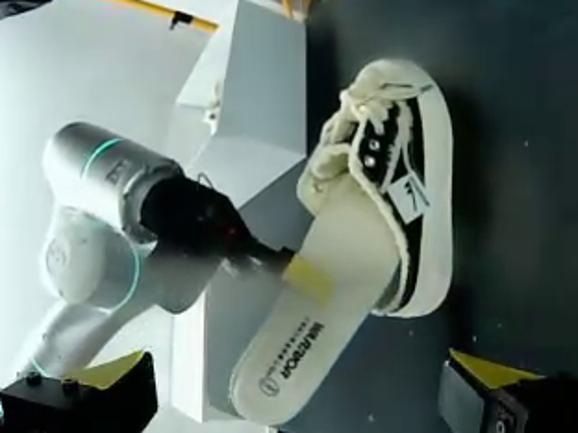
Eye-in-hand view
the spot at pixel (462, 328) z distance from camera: 0.287 m.
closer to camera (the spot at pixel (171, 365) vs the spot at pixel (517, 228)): The spot at pixel (517, 228).
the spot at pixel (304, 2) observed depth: 2.131 m.
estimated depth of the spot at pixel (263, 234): 0.645 m.
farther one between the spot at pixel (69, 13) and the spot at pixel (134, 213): The spot at pixel (69, 13).
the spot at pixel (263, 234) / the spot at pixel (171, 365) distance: 1.179 m.
